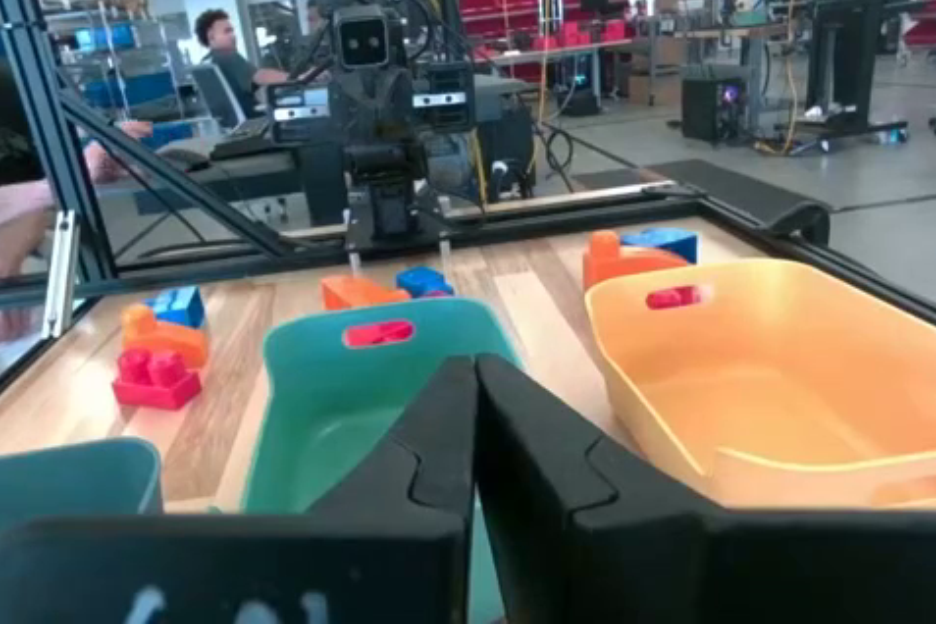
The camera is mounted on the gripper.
Input: gripper aperture needed for the red two-stud block seen at <157, 385>?
Output: About 44 mm.
Input: Report the longest visible dimension of the red two-stud block seen at <157, 385>.
Output: About 67 mm.
Input: Which of these two is further from the camera: the blue block seen at <672, 240>, the red two-stud block seen at <157, 385>?
Output: The blue block.
Input: Distance of the orange block seen at <150, 332> from the lens?
Output: About 538 mm.
